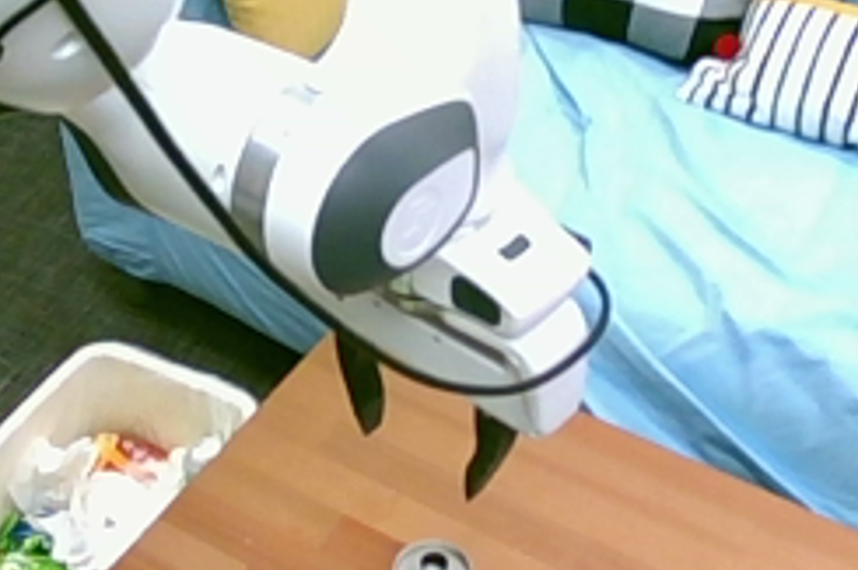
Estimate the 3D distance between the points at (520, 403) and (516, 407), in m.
0.005
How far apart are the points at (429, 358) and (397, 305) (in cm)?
3.5
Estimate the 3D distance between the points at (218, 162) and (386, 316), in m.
0.207
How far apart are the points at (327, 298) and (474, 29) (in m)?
0.240
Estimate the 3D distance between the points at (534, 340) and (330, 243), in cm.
15.7
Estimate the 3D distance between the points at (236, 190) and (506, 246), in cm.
16.3
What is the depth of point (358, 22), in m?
0.621
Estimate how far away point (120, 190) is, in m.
0.675
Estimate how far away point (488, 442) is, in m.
0.812
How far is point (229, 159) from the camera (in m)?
0.620
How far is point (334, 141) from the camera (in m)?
0.597
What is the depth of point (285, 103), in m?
0.613
